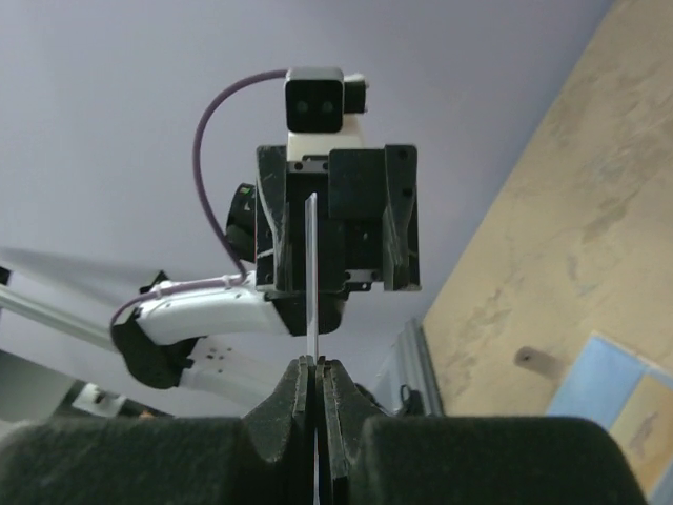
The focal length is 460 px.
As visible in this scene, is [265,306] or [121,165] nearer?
[265,306]

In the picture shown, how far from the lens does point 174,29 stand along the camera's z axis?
726 mm

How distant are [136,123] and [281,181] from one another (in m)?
0.61

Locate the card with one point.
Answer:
(312,274)

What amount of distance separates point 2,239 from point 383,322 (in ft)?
2.58

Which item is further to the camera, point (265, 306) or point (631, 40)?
point (631, 40)

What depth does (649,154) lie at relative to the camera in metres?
0.45

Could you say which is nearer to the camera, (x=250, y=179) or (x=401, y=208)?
(x=401, y=208)

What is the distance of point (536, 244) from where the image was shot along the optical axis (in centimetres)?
58.4

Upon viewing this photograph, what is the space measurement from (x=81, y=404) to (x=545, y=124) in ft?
4.00

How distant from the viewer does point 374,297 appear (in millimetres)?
902

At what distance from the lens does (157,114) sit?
30.73 inches

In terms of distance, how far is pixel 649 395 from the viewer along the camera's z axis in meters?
0.33

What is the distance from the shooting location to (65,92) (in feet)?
2.53

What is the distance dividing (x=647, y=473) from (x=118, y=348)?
1.698 ft

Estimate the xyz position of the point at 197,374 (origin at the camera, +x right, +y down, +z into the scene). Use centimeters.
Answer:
(-17.6, 15.3, 56.7)

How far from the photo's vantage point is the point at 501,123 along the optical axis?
2.471 feet

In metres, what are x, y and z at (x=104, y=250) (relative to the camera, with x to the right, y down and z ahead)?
(-0.461, -0.003, 0.890)
